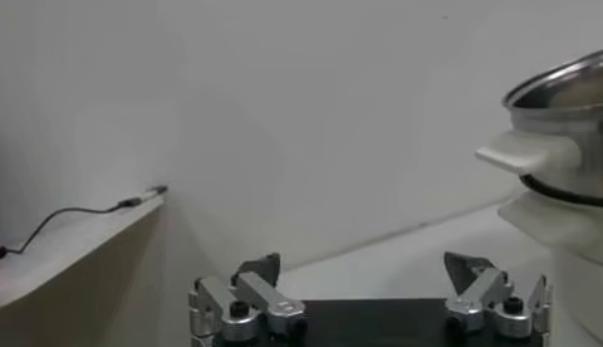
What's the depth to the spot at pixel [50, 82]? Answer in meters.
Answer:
0.726
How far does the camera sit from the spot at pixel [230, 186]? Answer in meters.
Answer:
0.735
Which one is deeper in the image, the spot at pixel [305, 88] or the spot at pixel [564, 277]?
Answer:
spot at pixel [305, 88]
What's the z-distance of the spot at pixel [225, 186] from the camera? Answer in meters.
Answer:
0.736
